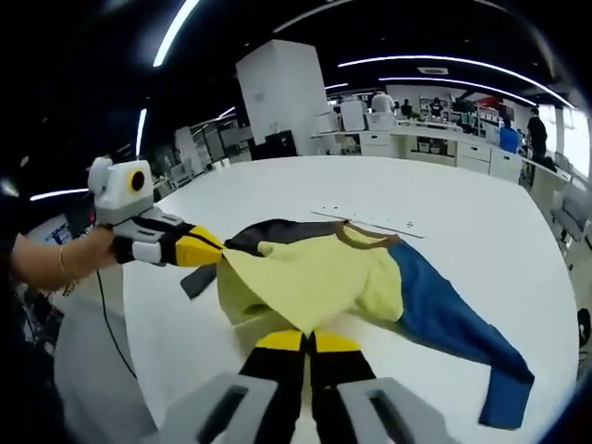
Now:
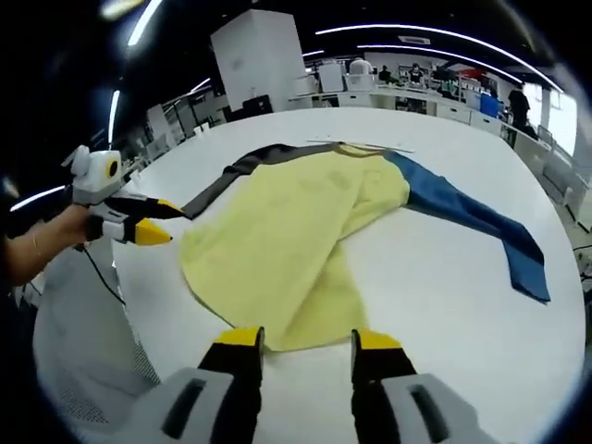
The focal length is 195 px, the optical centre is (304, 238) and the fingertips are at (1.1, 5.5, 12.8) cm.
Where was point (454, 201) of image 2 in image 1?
[452, 323]
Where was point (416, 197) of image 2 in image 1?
[412, 318]
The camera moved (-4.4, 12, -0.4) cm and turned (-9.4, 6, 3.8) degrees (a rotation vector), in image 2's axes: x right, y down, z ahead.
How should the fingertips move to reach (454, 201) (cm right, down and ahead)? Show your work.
In image 1: (452, 323)
Lens distortion: too large to triangulate
Estimated depth ≈ 22.4 cm
Right of the camera ≈ 22.4 cm
Down from the camera ≈ -5.6 cm
From the fingertips = (right, down, depth) − fingertips = (22.4, -5.6, 22.4) − (1.1, 5.5, 12.8) = (21.3, -11.1, 9.6) cm
Would the fingertips close on that exact spot? no
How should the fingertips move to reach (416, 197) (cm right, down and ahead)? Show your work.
In image 1: (412, 318)
Lens distortion: too large to triangulate
Estimated depth ≈ 23.9 cm
Right of the camera ≈ 15.9 cm
Down from the camera ≈ -5.8 cm
From the fingertips = (right, down, depth) − fingertips = (15.9, -5.8, 23.9) − (1.1, 5.5, 12.8) = (14.8, -11.3, 11.1) cm
Would the fingertips close on that exact spot? no
